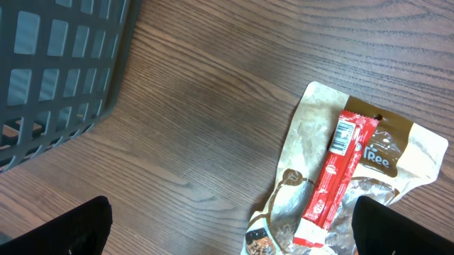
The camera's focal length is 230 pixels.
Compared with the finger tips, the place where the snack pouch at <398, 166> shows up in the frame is higher.
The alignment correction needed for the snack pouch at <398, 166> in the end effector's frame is 17.3 cm right and 6.4 cm down.
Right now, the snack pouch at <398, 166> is 22.0 cm from the gripper tips.
